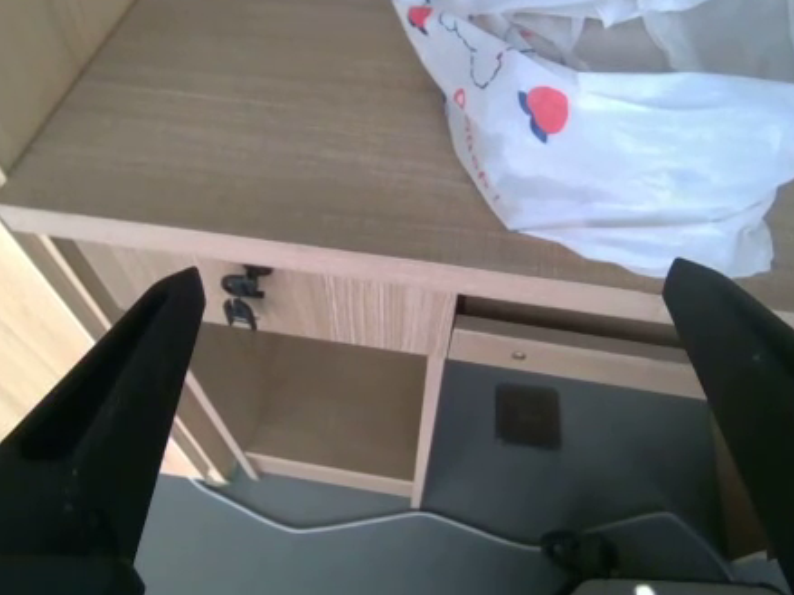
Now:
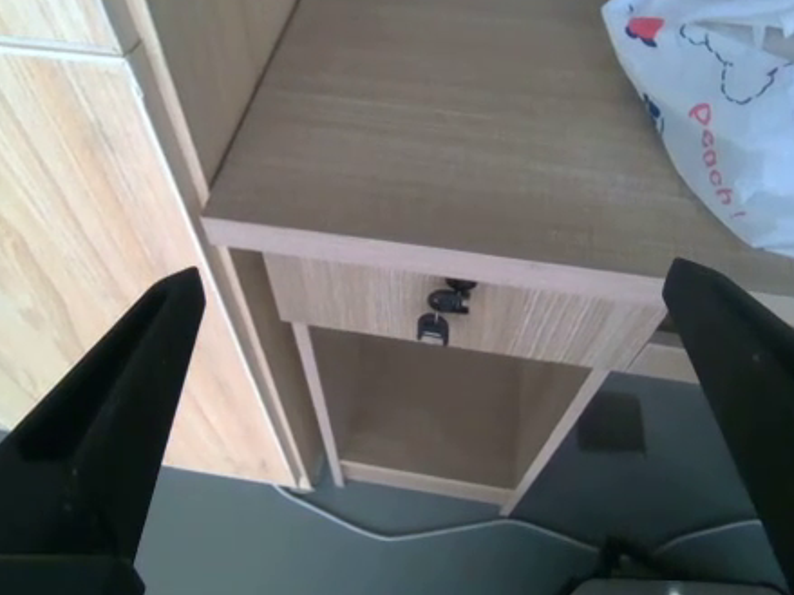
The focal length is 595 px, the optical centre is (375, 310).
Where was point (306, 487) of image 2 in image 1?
[219, 480]
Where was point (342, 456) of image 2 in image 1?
[246, 449]
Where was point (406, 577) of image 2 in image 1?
[313, 569]
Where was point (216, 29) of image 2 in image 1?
[0, 21]
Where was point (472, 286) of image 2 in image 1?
[268, 272]
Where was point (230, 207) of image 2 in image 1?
[22, 193]
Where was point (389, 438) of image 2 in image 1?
[296, 431]
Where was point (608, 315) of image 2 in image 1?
[405, 300]
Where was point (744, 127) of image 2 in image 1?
[484, 111]
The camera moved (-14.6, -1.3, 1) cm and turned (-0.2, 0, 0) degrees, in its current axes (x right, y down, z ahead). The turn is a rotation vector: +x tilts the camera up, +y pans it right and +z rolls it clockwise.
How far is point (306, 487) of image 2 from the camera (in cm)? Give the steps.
Match in image 1: (219, 480)
Lens distortion: small
Corrected for the turn = (219, 480) rotated by (0.2, 0, 0) degrees = (219, 478)
Shift in x = 219 - 306 = -87 px
Pixels from centre = 219 - 375 = -156 px
Depth = (focal length * move right - pixels from centre * move ahead) / shift = (595 * (-14.6) - (-156) * 1) / (-87) = (-8687 - (-156)) / (-87) = -8531 / (-87) = 98.1 cm
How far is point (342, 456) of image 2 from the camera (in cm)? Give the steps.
Match in image 1: (246, 449)
Lens distortion: small
Corrected for the turn = (246, 449) rotated by (0.2, 0, 0) degrees = (246, 447)
Shift in x = 246 - 342 = -96 px
Pixels from centre = 246 - 375 = -129 px
Depth = (focal length * move right - pixels from centre * move ahead) / shift = (595 * (-14.6) - (-129) * 1) / (-96) = (-8687 - (-129)) / (-96) = -8558 / (-96) = 89.1 cm
